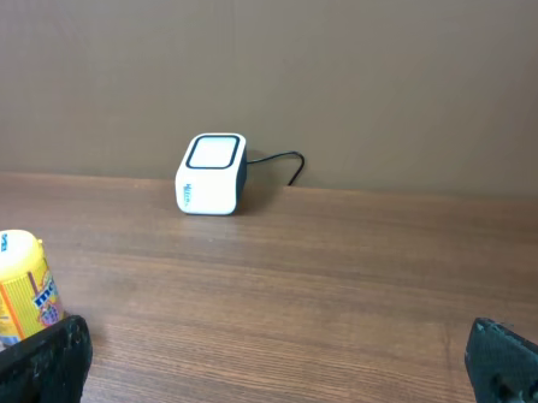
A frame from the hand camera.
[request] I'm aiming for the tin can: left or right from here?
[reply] left
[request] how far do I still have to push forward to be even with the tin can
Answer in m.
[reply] roughly 0.190 m
